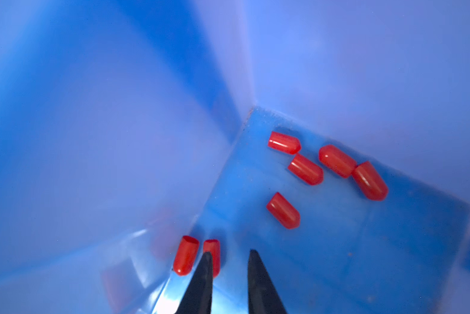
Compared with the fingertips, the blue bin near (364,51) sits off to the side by 4.3 cm to the right.
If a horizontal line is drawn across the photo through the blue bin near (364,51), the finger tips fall below it.
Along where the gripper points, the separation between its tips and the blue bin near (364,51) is 1.0 cm.
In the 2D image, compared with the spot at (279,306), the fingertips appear higher.
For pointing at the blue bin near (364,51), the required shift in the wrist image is up.
